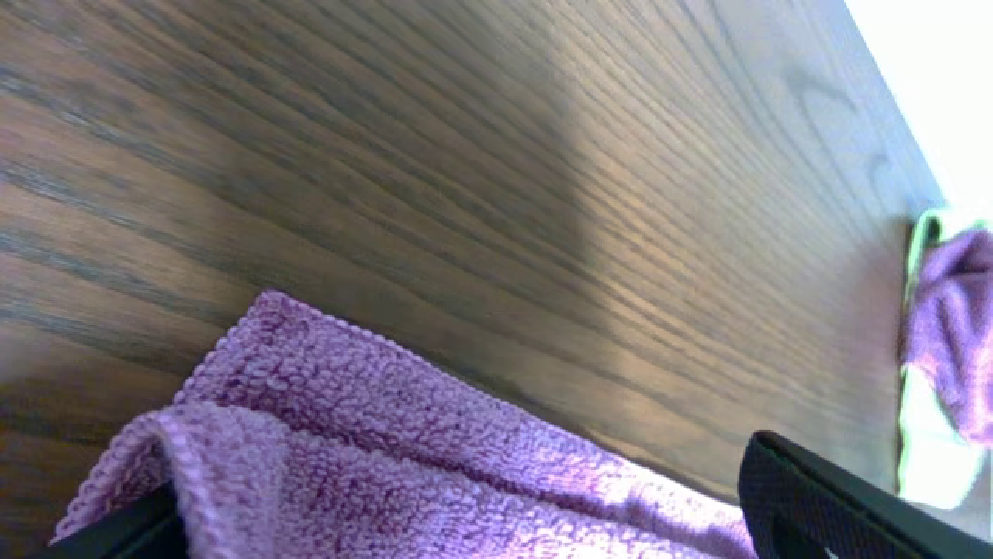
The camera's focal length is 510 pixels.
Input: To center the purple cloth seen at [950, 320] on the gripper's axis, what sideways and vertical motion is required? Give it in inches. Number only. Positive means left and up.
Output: [-13.5, -4.8]
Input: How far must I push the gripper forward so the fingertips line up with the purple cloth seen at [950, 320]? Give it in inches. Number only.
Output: 10.2
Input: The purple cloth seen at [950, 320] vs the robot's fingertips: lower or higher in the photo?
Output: higher
